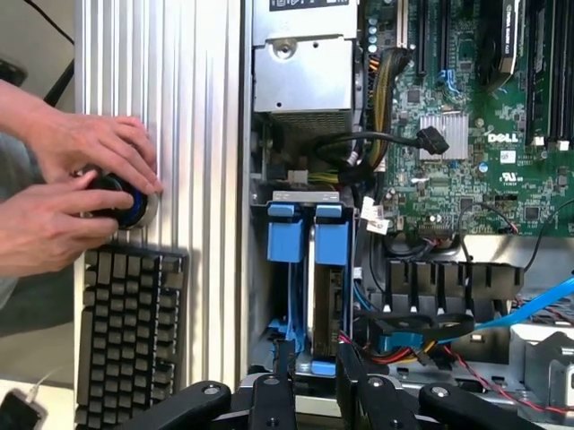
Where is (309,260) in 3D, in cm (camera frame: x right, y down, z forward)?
(1.6, 2.8, 24.1)

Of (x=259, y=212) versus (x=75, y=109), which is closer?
(x=259, y=212)

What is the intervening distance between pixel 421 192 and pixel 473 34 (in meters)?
0.160

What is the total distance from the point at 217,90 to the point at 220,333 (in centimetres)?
28.9

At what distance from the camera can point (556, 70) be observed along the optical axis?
32.0 centimetres

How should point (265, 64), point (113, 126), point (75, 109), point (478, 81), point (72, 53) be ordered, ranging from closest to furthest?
point (265, 64), point (478, 81), point (113, 126), point (75, 109), point (72, 53)

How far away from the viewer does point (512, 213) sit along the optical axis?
33.6 cm

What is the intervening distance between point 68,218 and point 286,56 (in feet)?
0.847

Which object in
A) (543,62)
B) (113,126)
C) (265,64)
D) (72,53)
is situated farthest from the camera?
(72,53)

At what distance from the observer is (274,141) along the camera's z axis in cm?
26.2

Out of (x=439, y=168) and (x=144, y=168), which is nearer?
(x=439, y=168)

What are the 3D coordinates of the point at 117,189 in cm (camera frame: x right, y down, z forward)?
(-18.1, -3.2, 37.7)

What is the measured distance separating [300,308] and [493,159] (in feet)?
0.782

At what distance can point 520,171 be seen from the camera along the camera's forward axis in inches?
13.13

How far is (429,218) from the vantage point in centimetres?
34.9

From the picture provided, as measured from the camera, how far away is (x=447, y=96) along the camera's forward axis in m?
0.344

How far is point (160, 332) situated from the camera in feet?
1.284

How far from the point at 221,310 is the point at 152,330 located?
7.9 cm

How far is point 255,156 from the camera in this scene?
237 mm

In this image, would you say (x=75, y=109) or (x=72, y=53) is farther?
(x=72, y=53)

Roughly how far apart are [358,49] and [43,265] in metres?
0.349

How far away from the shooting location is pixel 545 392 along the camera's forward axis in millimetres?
231

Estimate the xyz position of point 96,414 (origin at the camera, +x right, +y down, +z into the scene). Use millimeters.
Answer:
(-225, 232, 413)
